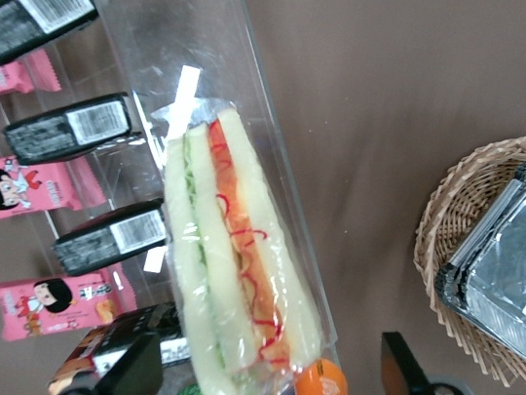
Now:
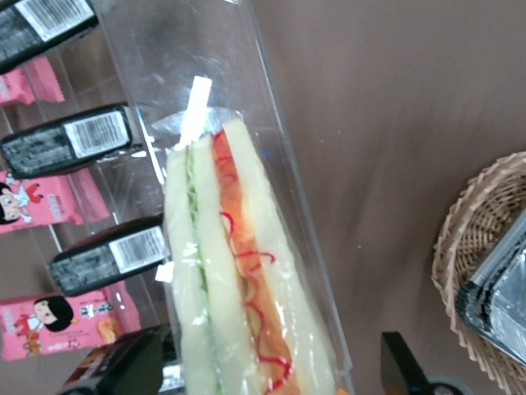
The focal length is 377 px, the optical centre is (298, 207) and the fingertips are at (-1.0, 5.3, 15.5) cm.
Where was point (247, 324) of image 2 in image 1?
[243, 292]
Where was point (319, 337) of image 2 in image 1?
[307, 303]
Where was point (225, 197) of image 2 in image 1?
[221, 181]
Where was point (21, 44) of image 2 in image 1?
[24, 36]
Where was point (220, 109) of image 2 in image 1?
[215, 100]
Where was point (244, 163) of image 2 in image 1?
[237, 150]
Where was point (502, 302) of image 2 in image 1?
[478, 283]
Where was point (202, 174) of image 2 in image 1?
[198, 160]
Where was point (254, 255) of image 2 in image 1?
[248, 232]
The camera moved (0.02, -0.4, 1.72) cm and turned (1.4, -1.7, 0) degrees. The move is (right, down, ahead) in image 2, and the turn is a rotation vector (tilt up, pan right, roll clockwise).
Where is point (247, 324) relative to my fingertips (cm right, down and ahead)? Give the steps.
In image 1: (243, 292)
Lens distortion: small
Without the rotation = (243, 292) rotated by (-1.4, 1.7, 0) degrees = (254, 301)
Disparity in y = 301 − 324 = -23 px
Pixels from centre = 301 − 207 = 94 px
Depth = (focal length × move down − pixels from centre × move ahead) / disparity = (377 × (-0.4) − 94 × 1.72) / (-23) = (-150.8 − 161.68) / (-23) = -312.48 / (-23) = 13.6 cm
Right of the camera = (x − centre x) × depth / focal length = (247 − 298) × 13.6 / 377 = -1.8 cm
Down from the camera = (y − centre y) × depth / focal length = (324 − 207) × 13.6 / 377 = 4.2 cm
Offset = (right, down, depth) − fingertips = (-1.8, 4.2, 13.6) − (-1.0, 5.3, 15.5) = (-0.8, -1.1, -1.9) cm
Between the fingers? maybe
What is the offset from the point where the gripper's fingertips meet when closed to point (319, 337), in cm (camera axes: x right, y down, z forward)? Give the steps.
In image 1: (307, 303)
Lens distortion: small
Without the rotation = (307, 303) rotated by (-1.4, 1.7, 0) degrees = (318, 313)
Disparity in y = 313 − 337 = -24 px
Pixels from centre = 313 − 207 = 106 px
Depth = (focal length × move down − pixels from centre × move ahead) / disparity = (377 × (-0.4) − 106 × 1.72) / (-24) = (-150.8 − 182.32) / (-24) = -333.12 / (-24) = 13.9 cm
Right of the camera = (x − centre x) × depth / focal length = (319 − 298) × 13.9 / 377 = 0.8 cm
Down from the camera = (y − centre y) × depth / focal length = (337 − 207) × 13.9 / 377 = 4.8 cm
Offset = (right, down, depth) − fingertips = (0.8, 4.8, 13.9) − (-1.0, 5.3, 15.5) = (1.8, -0.5, -1.6) cm
Between the fingers? yes
